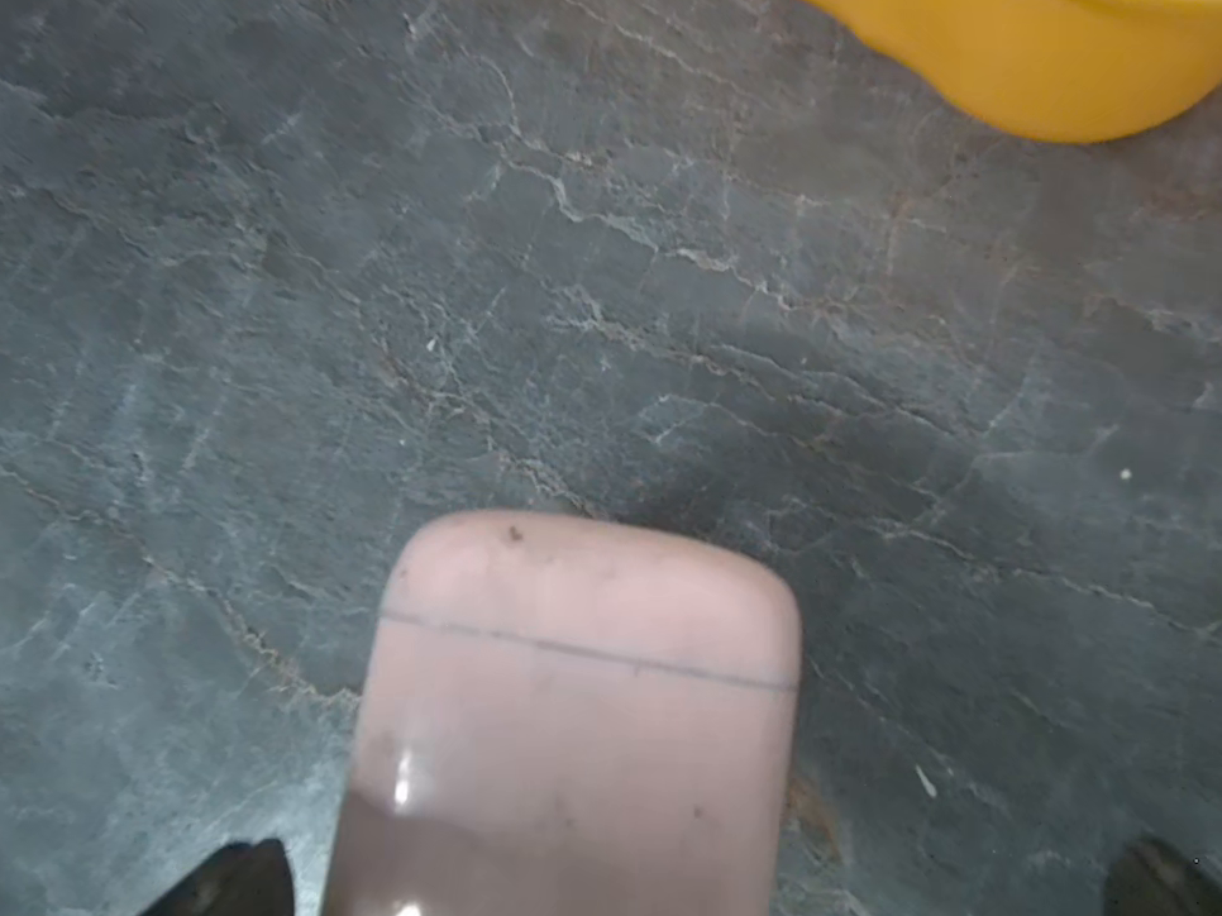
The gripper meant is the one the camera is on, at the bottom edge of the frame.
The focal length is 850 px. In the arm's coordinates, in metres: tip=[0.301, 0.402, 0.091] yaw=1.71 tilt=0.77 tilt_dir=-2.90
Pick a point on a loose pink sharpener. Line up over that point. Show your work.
Loose pink sharpener: at (555, 829)
Going straight down, the gripper lands at: (698, 883)
Error right in the picture ≈ -0.015 m
Error up in the picture ≈ 0.005 m
Picture right, in the arm's axes = (cos(yaw), sin(yaw)) = (cos(1.71), sin(1.71)) = (-0.139, 0.990)
Picture up, in the arm's axes = (-sin(yaw), cos(yaw)) = (-0.990, -0.139)
Move = error right · picture right + error up · picture up = -0.015 · (-0.139, 0.990) + 0.005 · (-0.990, -0.139) = (-0.003, -0.016) m
New position = tip + move = (0.301, 0.402) + (-0.003, -0.016) = (0.298, 0.386) m
Distance to move = √((-0.003)² + (-0.016)²) = 0.016 m
Lined up before the move (within 0.02 m)? 0.016 < 0.02, so yes
